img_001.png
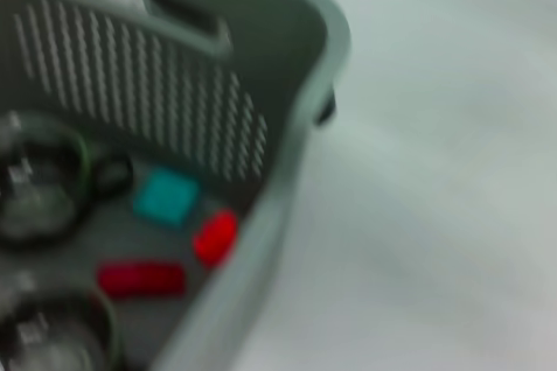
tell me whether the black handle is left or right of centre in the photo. left
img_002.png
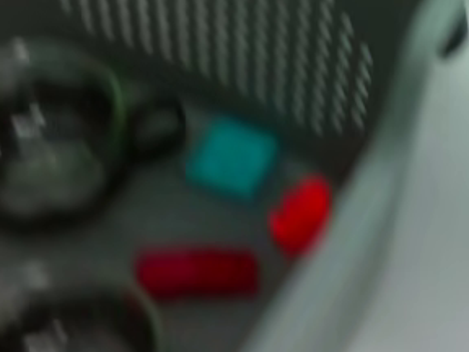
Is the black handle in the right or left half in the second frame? left
